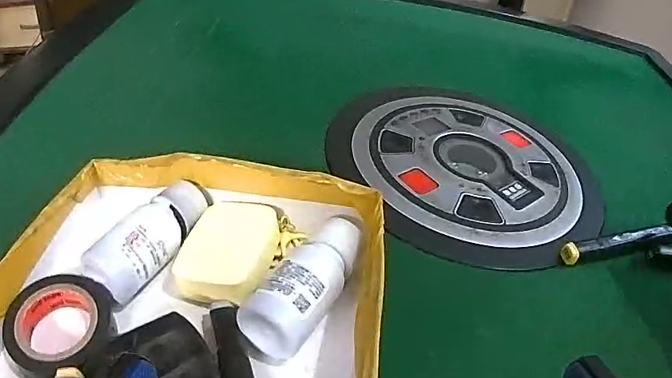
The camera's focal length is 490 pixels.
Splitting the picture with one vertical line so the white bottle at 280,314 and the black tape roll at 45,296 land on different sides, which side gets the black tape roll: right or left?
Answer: Left
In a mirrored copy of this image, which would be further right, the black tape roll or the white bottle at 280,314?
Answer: The black tape roll
